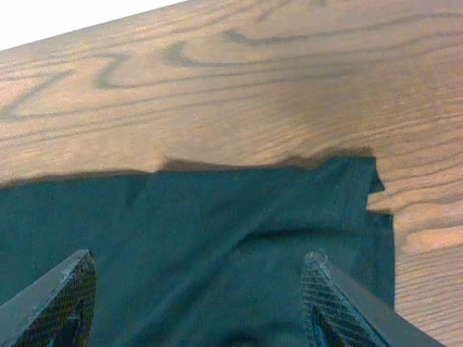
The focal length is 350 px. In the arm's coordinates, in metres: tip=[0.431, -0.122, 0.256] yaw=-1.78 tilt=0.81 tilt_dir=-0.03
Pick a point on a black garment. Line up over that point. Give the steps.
Black garment: pixel (200, 238)
Going straight down, the gripper lands at: (250, 281)
Offset right in the image ≈ -0.047 m
Offset up in the image ≈ 0.040 m
Image right, in the arm's axes = (cos(yaw), sin(yaw)) = (cos(-1.78), sin(-1.78)) = (-0.208, -0.978)
Image up, in the arm's axes = (-sin(yaw), cos(yaw)) = (0.978, -0.208)
Move = offset right × image right + offset up × image up = -0.047 × (-0.208, -0.978) + 0.040 × (0.978, -0.208) = (0.049, 0.038) m
Target = tip + move = (0.431, -0.122) + (0.049, 0.038) = (0.480, -0.084) m
Distance to move = √(0.049² + 0.038²) = 0.062 m
Lined up already (within 0.02 m)? 0.062 ≥ 0.02, so no
